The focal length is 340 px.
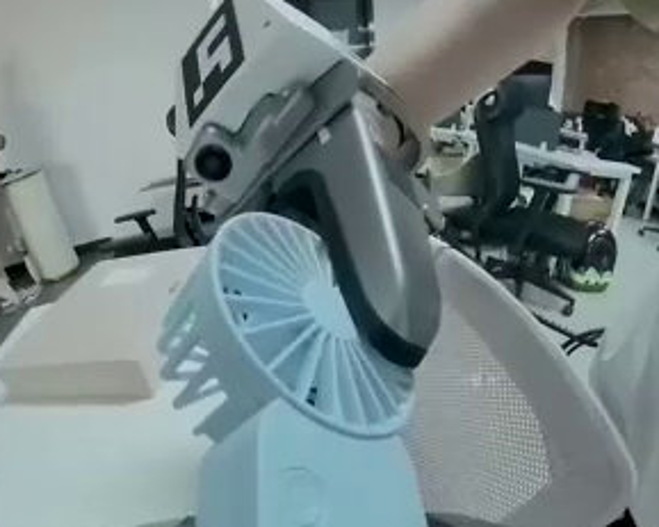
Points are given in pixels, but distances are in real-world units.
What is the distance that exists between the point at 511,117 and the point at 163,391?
1978 mm

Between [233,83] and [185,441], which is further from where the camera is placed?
[185,441]

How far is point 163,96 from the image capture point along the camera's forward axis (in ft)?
6.811

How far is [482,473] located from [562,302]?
1.863 meters

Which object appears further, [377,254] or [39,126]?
[39,126]

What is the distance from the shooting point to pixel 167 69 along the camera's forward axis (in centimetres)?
202.1

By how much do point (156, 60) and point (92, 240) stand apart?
1339 mm

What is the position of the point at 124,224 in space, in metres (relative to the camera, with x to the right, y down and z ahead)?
(-1.476, -0.337, 2.308)

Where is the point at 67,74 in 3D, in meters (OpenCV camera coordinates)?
(-1.645, -1.337, 1.853)

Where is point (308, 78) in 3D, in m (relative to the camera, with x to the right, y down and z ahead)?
(-0.008, -0.079, 0.144)

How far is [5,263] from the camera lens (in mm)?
1982

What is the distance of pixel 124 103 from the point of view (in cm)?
202.6

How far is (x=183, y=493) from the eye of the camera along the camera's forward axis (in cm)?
23.6

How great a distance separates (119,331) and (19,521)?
9.47 inches

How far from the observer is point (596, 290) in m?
1.782

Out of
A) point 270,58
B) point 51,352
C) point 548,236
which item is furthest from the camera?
point 548,236

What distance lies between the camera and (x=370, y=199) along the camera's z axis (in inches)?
4.12

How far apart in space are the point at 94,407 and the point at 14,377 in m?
0.135

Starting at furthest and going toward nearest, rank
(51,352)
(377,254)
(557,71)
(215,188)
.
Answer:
1. (557,71)
2. (51,352)
3. (215,188)
4. (377,254)

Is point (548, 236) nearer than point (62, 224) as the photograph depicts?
Yes

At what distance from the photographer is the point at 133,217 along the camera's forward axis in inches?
73.20

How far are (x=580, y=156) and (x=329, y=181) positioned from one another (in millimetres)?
2409

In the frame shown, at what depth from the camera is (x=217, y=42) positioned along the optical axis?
150 millimetres
